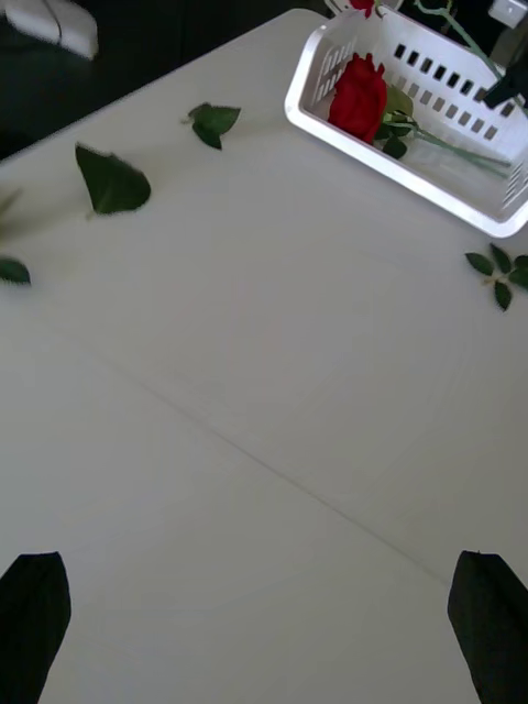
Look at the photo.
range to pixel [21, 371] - 13.9 inches
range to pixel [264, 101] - 25.9 inches
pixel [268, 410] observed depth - 15.4 inches
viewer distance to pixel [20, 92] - 66.0 inches
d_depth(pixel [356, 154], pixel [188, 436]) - 9.3 inches
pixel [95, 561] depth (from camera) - 11.7 inches
